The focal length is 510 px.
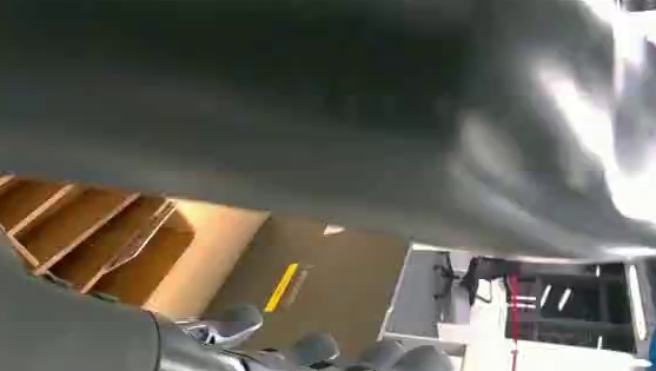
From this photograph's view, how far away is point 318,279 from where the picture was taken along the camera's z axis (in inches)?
21.06

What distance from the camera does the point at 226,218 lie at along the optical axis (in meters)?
0.638

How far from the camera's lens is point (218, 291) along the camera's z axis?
62.4 centimetres

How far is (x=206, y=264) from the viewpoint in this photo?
60.2 centimetres

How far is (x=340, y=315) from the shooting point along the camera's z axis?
466 millimetres
